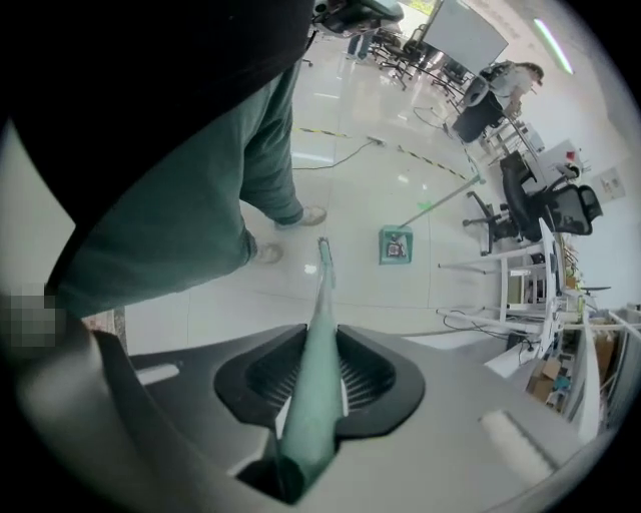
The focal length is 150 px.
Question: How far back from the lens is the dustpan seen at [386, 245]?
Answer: 93.1 centimetres

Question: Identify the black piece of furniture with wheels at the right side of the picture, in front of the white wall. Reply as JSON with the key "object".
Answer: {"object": "office chair"}

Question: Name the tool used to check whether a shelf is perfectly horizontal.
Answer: a spirit level

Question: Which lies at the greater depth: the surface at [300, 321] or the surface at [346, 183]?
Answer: the surface at [346, 183]

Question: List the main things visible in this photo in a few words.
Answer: gripper, green pole, dustpan, office chairs, people, whiteboard, cables

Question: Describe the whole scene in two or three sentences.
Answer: A gripper holds a pale green pole above a shiny, light tiled floor in a bright indoor workspace. A person in green trousers stands on the left, and a long-handled dustpan rests on the floor. Office chairs, a seated person, a whiteboard and cluttered white furniture are in the background.

